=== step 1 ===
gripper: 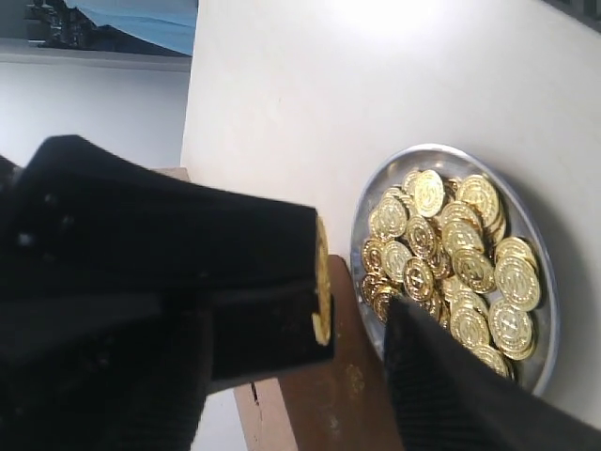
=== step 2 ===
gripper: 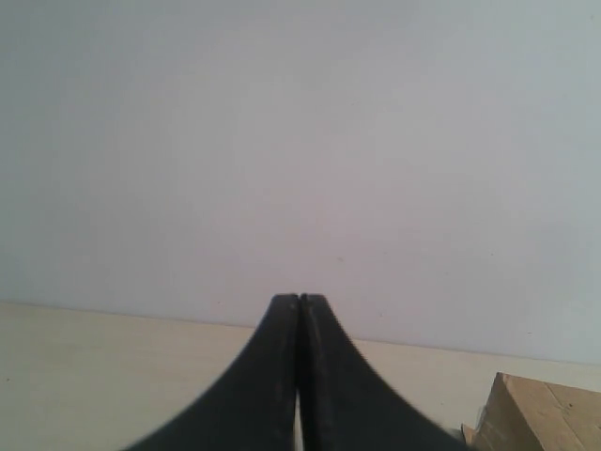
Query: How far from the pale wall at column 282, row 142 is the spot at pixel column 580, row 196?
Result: Approximately 0.454 m.
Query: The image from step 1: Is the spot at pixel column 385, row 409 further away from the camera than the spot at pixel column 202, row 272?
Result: Yep.
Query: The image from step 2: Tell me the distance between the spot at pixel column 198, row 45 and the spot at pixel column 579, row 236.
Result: About 0.628 m.
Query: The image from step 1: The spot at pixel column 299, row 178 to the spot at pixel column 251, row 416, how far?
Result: That's roughly 0.260 m.
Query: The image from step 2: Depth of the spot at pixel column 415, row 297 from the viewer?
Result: The depth is 0.729 m.
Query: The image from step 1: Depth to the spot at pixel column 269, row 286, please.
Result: Approximately 0.110 m.
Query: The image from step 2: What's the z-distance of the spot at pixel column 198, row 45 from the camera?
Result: 0.611 m from the camera.
